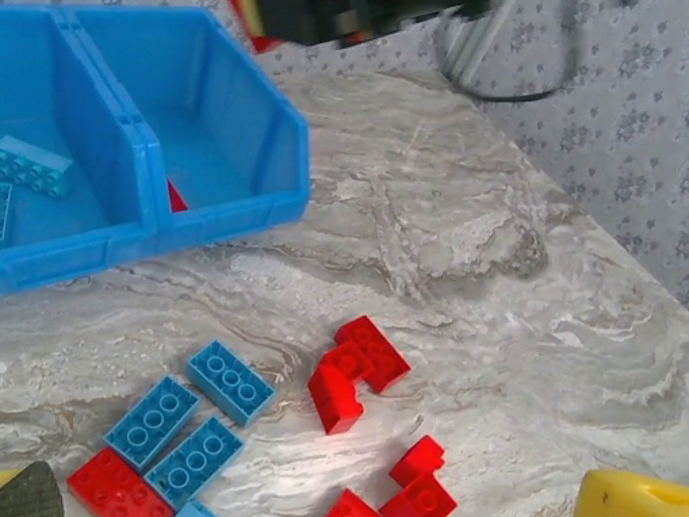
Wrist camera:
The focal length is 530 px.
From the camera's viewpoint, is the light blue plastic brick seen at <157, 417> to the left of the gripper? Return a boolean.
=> true
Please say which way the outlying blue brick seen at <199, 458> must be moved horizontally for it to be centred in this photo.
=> right
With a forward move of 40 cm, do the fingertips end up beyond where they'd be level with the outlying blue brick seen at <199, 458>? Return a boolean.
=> true
